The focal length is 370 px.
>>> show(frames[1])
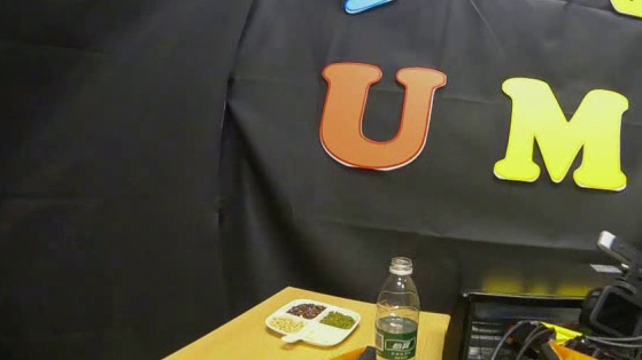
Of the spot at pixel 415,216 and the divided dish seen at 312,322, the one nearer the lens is the divided dish seen at 312,322.
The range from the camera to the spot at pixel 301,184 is 36.1 inches.
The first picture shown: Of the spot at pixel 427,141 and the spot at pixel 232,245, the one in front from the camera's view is the spot at pixel 427,141.
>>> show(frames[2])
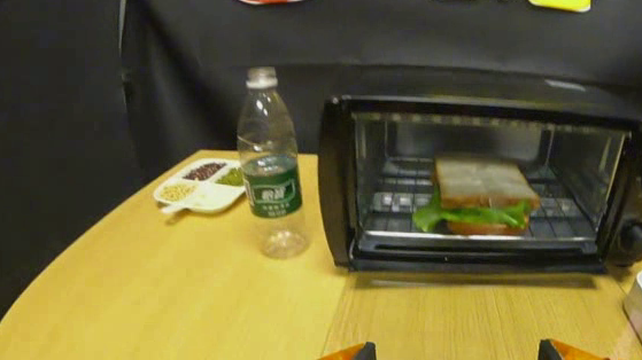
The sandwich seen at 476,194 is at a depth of 12.4 inches.
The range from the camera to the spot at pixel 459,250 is 12.3 inches.
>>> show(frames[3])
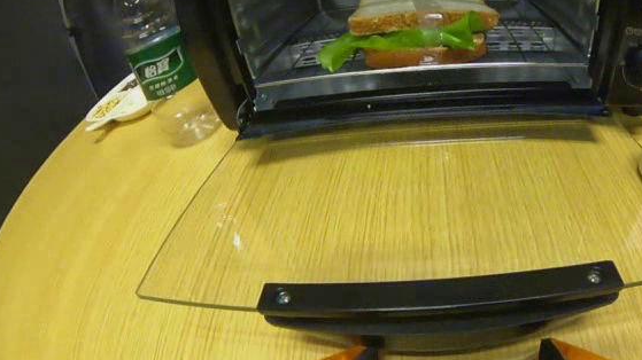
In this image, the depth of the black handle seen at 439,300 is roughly 4.3 inches.
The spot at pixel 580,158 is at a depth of 7.3 inches.
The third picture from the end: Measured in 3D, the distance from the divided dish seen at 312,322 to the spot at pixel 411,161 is 18.4 inches.
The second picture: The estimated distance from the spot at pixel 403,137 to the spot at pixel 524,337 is 13.8 inches.
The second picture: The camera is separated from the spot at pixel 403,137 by 20.1 inches.
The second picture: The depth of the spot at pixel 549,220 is 12.3 inches.
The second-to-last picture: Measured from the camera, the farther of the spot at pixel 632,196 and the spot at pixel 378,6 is the spot at pixel 378,6.
